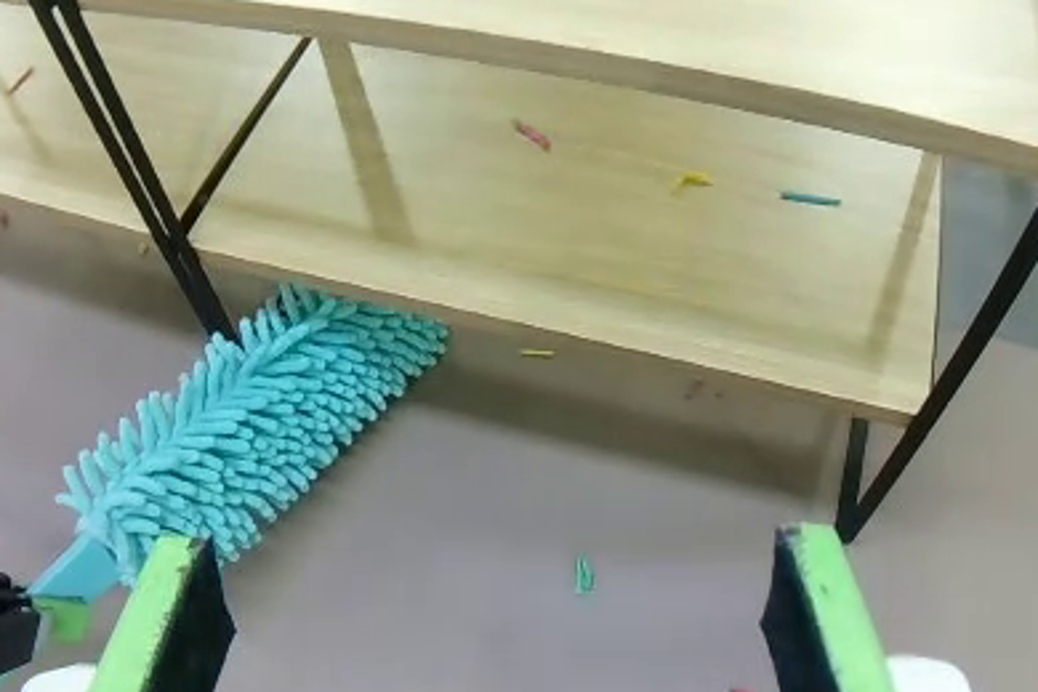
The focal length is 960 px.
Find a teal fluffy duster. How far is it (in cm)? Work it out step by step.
Pixel: (222, 453)
Endpoints: (197, 366), (312, 481)
Span in pixels = √((312 - 197)² + (481 - 366)²) = 163 px
Physical span ≈ 9.5 cm
Depth = focal length × physical span / span in pixels = 960 × 9.5 / 163 = 56.0 cm
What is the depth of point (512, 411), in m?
0.620
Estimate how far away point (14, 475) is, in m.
0.620
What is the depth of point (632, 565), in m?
0.554
